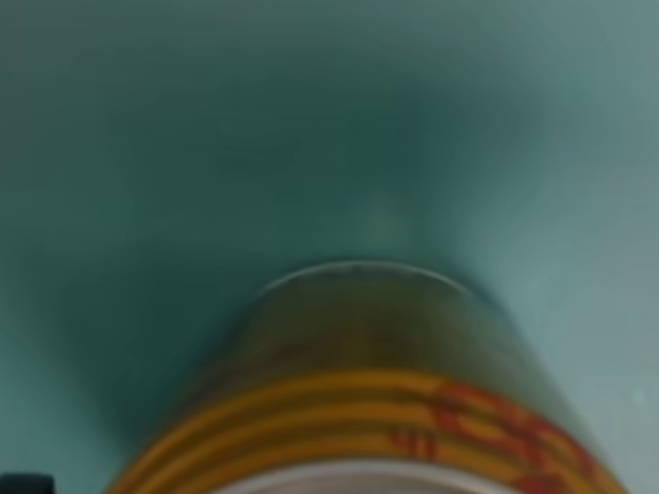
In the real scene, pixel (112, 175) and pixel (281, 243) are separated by 1.1 inches, point to point.
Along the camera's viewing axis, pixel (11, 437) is 7.1 inches out.
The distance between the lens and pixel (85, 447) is 7.1 inches.
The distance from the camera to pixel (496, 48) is 6.9 inches.
